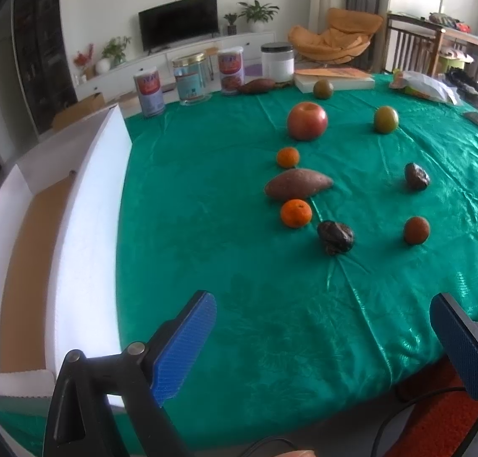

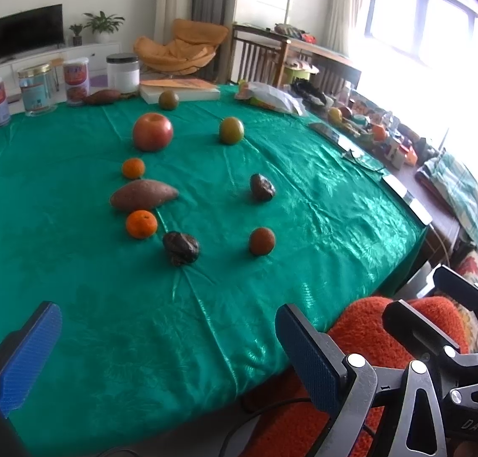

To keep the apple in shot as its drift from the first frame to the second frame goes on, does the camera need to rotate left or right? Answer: Left
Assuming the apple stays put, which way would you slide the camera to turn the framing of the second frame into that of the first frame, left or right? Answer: Left
